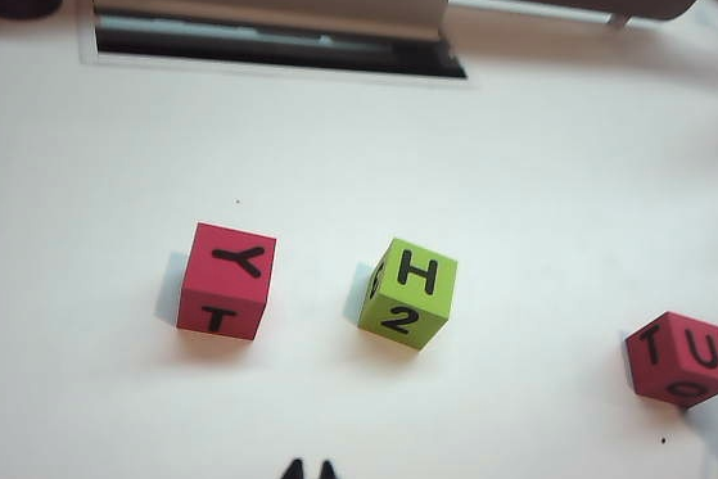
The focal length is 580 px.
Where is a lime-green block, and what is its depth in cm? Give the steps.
Location: (409, 297)
Opposite edges: (394, 339), (427, 249)
Size in pixels = √((427 − 394)² + (339 − 249)²) = 96 px
True size ≈ 6.8 cm
Distance from the camera = focal length × true size ÷ size in pixels = 580 × 6.8 ÷ 96 = 41.1 cm
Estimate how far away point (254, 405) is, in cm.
36.3
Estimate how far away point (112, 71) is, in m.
0.493
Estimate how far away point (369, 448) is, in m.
0.369
